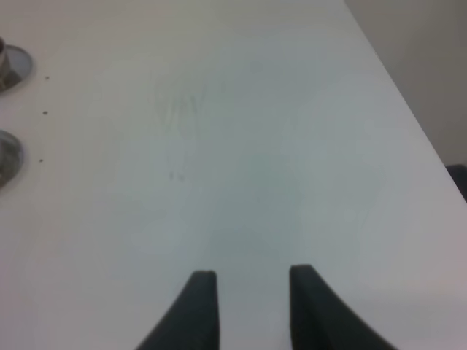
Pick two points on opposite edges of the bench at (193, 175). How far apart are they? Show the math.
Physical size ≈ 46.7 cm
Opposite edges: (14, 175), (449, 175)
Apparent size = 449 − 14 = 435 px
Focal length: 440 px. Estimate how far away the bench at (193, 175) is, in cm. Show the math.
Depth = focal length × physical size / apparent size = 440 × 46.7 / 435 = 47.2 cm
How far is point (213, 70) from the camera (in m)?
0.59
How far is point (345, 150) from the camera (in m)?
0.51
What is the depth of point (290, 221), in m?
0.45
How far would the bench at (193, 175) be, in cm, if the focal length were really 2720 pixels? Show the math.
Depth = focal length × physical size / apparent size = 2720 × 46.7 / 435 = 292.0 cm
